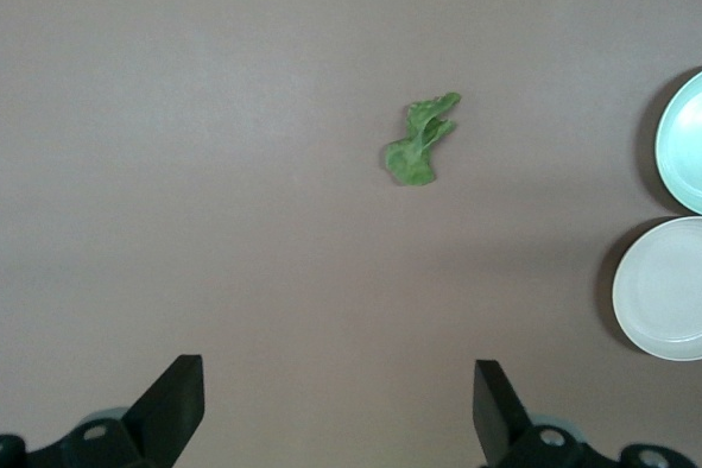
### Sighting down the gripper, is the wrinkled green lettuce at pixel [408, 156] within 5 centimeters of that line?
Nope.

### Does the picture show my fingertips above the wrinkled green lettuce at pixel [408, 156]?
Nope.

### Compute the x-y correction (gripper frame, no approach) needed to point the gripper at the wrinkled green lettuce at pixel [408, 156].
5.9 centimeters to the right, 9.1 centimeters up.

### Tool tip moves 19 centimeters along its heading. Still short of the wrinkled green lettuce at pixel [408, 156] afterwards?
Yep.

